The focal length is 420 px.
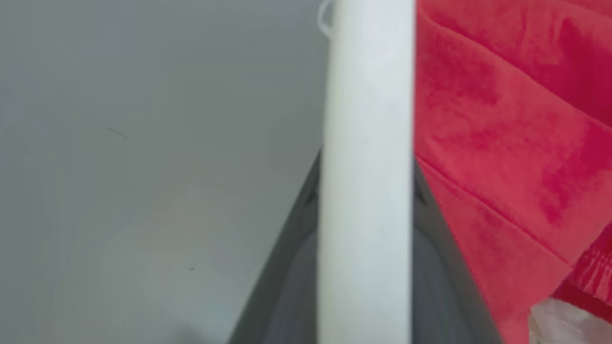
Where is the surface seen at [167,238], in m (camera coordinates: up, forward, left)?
(-0.038, 0.262, 0.081)

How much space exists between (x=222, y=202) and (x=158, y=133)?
0.06 m

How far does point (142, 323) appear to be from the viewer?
266mm

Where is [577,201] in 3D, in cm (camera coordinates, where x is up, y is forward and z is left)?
(-0.9, 11.8, -8.0)

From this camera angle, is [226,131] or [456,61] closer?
[456,61]

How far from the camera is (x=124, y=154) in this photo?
0.838 feet

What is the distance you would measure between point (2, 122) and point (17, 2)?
0.07m

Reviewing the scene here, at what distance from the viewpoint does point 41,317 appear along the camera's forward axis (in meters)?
0.26

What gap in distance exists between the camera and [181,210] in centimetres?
26.1

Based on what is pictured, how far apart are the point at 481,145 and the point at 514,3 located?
50 mm

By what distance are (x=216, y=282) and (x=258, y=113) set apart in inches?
4.11

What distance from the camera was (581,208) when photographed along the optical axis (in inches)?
4.63

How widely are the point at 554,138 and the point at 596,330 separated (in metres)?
0.10

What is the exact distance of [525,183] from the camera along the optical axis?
0.393 feet

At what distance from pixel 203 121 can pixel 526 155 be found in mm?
188

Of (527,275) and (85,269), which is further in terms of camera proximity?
(85,269)

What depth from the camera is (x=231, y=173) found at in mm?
262

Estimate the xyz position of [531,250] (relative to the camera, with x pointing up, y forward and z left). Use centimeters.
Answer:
(-2.2, 11.3, -6.2)

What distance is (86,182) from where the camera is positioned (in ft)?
0.84

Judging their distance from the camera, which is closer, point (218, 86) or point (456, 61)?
point (456, 61)

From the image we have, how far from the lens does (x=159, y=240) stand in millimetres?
262
